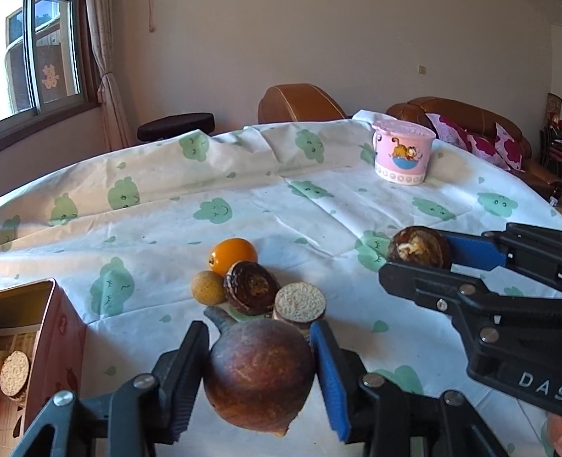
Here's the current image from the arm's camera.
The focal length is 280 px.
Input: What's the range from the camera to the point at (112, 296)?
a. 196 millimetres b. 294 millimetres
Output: a
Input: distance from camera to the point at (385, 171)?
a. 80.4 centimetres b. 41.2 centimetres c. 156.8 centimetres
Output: b
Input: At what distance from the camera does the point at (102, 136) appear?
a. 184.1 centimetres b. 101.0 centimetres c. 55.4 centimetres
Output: a
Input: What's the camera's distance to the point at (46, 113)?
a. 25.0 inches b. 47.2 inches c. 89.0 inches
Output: b
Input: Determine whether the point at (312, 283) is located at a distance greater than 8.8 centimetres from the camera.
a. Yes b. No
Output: a
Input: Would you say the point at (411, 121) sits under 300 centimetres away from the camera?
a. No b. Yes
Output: b
